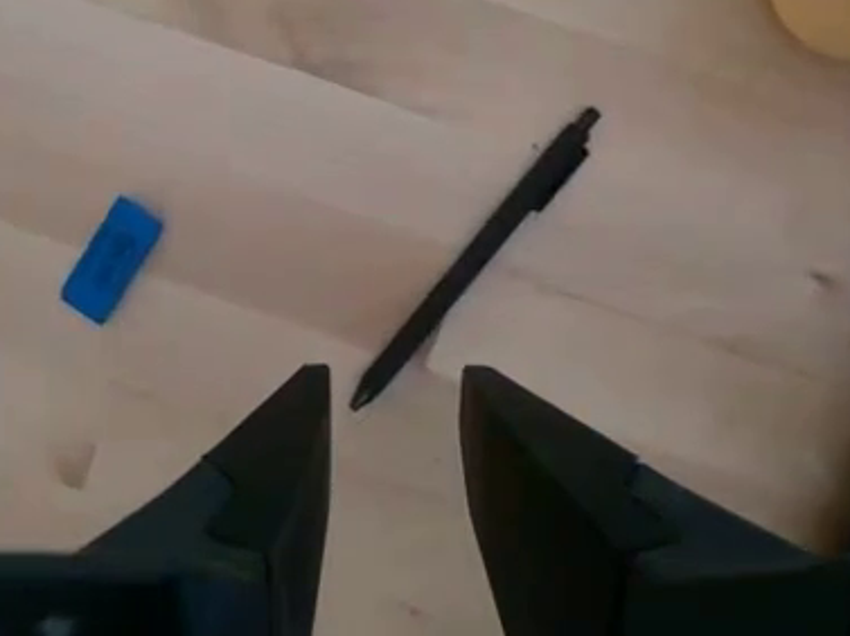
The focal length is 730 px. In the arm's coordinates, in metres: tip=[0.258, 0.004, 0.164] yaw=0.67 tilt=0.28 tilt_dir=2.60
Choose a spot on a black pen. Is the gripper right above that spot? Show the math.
Black pen: at (474, 258)
Spot straight below the gripper: (414, 270)
Gap right in the picture ≈ 0.023 m
Gap up in the picture ≈ 0.005 m
Picture right, in the arm's axes = (cos(yaw), sin(yaw)) = (cos(0.67), sin(0.67)) = (0.784, 0.621)
Picture up, in the arm's axes = (-sin(yaw), cos(yaw)) = (-0.621, 0.784)
Move = gap right × picture right + gap up × picture up = 0.023 × (0.784, 0.621) + 0.005 × (-0.621, 0.784) = (0.015, 0.018) m
Target = tip + move = (0.258, 0.004) + (0.015, 0.018) = (0.273, 0.022) m
Length of the move = √(0.015² + 0.018²) = 0.023 m
Lined up (within 0.02 m)? 0.023 ≥ 0.02, so no
